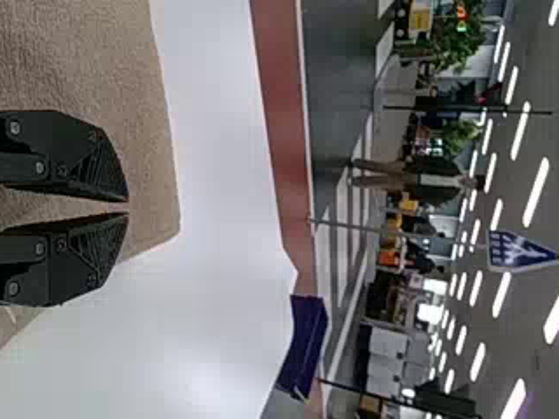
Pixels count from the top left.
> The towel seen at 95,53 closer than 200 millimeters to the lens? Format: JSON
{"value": false}
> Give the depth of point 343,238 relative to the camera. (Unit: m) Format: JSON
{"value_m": 5.451}
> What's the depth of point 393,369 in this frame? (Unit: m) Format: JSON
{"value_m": 8.643}
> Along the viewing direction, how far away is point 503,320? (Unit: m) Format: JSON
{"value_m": 6.860}
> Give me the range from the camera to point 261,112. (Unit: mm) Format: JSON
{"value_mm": 505}
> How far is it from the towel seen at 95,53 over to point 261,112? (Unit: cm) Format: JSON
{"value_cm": 27.1}
